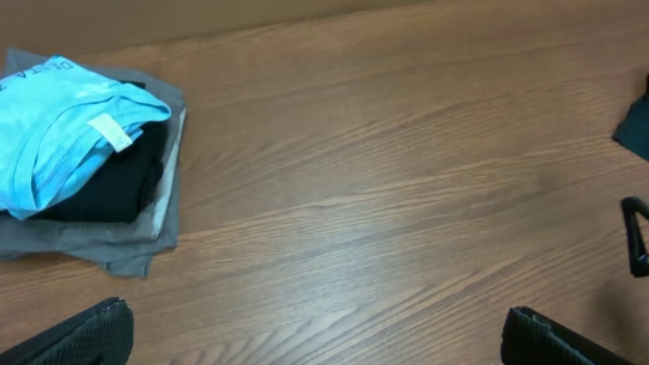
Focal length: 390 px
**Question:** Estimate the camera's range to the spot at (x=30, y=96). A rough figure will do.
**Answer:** 45cm

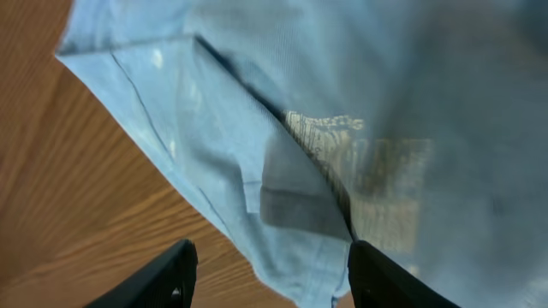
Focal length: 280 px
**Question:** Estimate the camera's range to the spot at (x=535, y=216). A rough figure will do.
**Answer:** 14cm

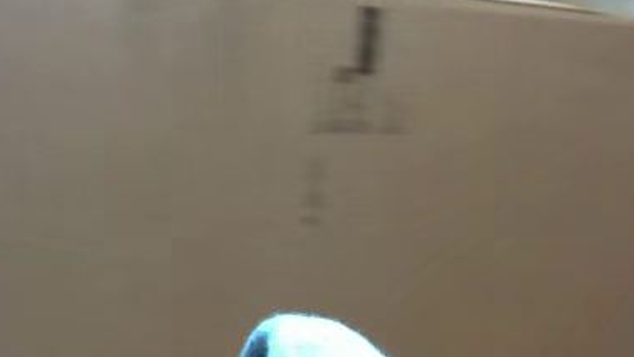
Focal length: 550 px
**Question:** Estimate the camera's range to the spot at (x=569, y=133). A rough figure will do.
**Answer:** 69cm

